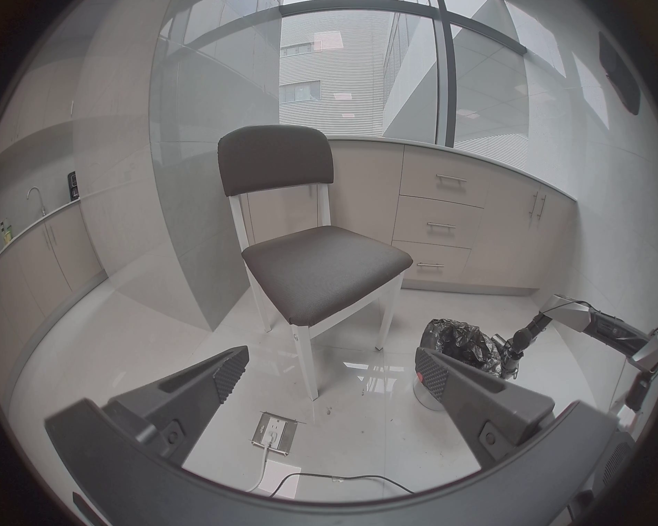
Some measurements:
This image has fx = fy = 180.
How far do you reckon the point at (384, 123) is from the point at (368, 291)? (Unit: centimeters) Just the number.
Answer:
126
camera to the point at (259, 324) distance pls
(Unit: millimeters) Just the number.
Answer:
807
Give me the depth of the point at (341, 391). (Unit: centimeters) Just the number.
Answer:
55
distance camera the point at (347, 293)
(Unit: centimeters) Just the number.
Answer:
34
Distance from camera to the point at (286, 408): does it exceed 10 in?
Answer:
Yes
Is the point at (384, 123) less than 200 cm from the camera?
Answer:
Yes
